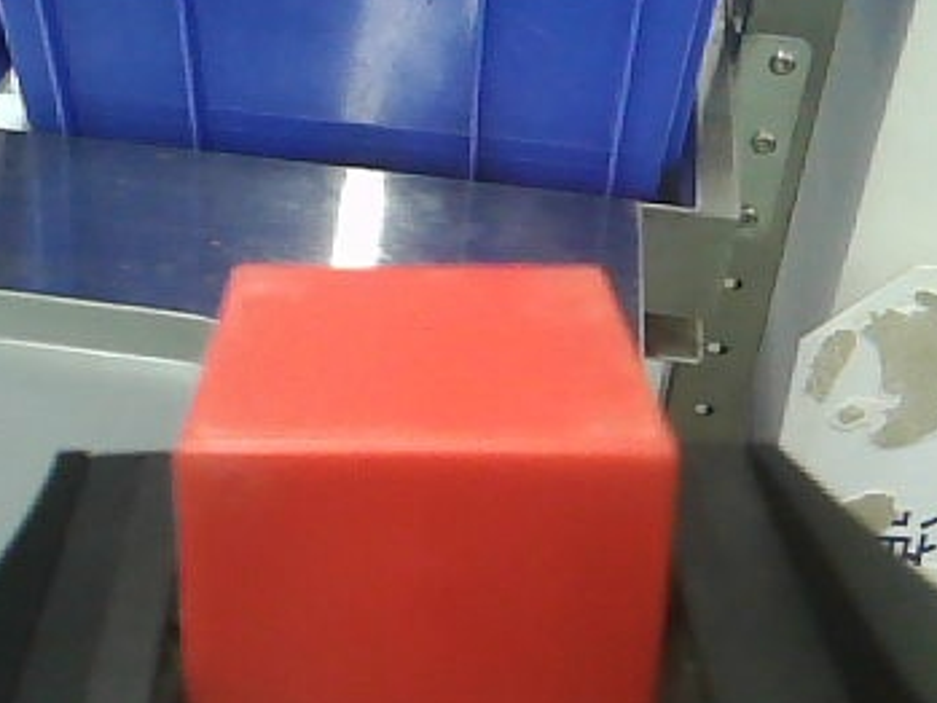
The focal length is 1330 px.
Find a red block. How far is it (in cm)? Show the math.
Pixel: (428, 452)
Endpoints: (181, 558), (667, 558)
Apparent size = 667 - 181 = 486 px
Physical size: about 3.2 cm
Depth = focal length * physical size / apparent size = 1330 * 3.2 / 486 = 8.8 cm
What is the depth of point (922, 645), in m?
0.080
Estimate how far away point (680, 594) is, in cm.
9.0
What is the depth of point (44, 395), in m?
0.471
